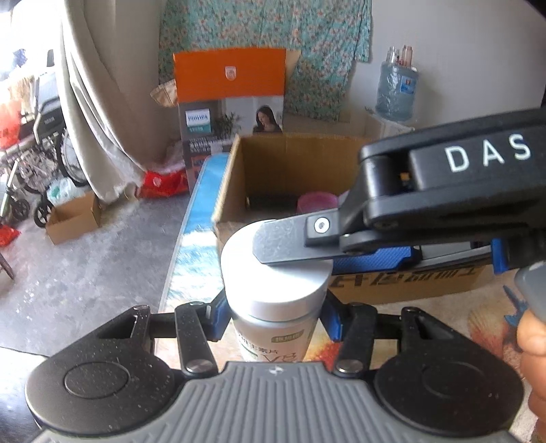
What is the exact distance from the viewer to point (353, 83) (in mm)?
1498

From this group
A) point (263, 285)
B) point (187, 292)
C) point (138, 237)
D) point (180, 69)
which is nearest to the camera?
point (263, 285)

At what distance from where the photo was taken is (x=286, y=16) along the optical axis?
120.0 cm

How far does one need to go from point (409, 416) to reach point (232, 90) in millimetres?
1095

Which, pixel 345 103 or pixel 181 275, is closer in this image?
pixel 181 275

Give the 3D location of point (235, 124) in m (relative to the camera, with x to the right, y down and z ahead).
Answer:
(-0.170, -0.469, 1.024)

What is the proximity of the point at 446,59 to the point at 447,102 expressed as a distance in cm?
37.0

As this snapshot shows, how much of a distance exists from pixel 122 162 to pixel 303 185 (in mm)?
1146

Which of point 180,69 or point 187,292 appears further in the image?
point 180,69

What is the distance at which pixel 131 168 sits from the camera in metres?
1.170

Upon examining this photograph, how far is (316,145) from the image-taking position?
36.8 centimetres

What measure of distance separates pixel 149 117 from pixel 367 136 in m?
1.481

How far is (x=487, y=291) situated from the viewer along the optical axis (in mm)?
270

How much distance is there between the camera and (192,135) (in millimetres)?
1015

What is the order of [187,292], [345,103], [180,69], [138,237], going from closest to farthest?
1. [187,292]
2. [180,69]
3. [138,237]
4. [345,103]

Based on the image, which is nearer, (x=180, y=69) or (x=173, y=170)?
(x=180, y=69)

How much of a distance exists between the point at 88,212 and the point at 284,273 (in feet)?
4.359

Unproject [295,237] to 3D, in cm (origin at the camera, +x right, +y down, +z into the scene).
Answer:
(0.8, 0.2, 9.2)

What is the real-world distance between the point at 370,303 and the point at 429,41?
2.051 meters

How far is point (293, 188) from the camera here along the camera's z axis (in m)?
0.411

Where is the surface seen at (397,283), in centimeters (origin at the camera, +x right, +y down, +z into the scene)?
(12.6, 5.1, 23.7)

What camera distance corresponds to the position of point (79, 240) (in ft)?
3.379

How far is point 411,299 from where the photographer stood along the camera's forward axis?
26.6cm
